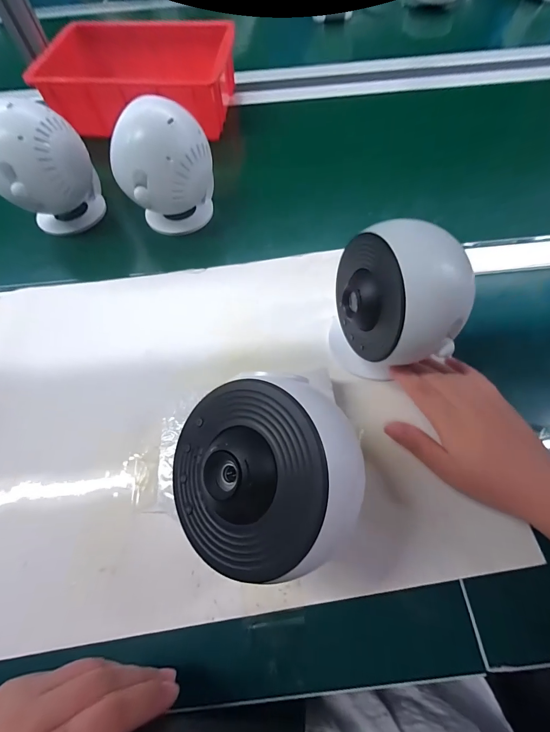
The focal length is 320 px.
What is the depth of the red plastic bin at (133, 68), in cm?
52.6
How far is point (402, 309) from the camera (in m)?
0.229
